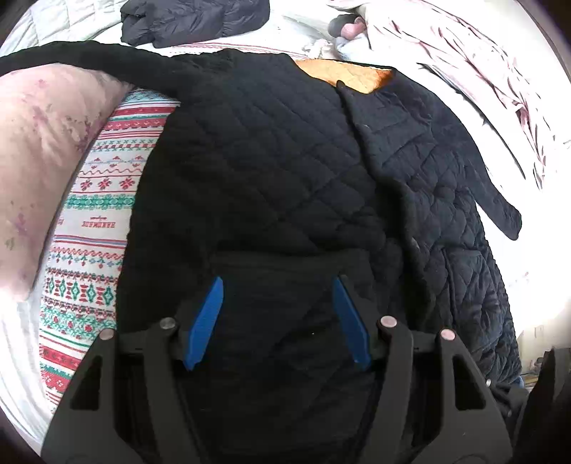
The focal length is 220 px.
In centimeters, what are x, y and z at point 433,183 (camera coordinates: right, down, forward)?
(25.0, -6.8, 28.2)

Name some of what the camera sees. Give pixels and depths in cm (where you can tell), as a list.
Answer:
- black quilted coat [271,171]: 20.5 cm
- pale pink floral pillow [43,160]
- patterned knit blanket [96,199]: 16.5 cm

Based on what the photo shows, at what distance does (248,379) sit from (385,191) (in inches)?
9.11

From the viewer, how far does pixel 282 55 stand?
320 mm

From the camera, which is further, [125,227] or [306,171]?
[306,171]

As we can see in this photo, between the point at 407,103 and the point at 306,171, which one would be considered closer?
the point at 306,171

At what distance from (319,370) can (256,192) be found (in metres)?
0.150

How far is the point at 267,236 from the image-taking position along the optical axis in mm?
174

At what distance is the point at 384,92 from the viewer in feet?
1.124

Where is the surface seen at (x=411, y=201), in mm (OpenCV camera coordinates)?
(155, -28, 219)

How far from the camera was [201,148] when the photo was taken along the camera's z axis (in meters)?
0.183

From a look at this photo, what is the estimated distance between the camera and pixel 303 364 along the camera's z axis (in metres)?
0.127

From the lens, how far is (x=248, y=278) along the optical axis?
14.9 centimetres

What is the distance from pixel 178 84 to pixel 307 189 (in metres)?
0.182

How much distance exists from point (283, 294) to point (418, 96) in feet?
1.489

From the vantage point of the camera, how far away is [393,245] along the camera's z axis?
0.192m

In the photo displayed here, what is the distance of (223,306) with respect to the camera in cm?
13.8
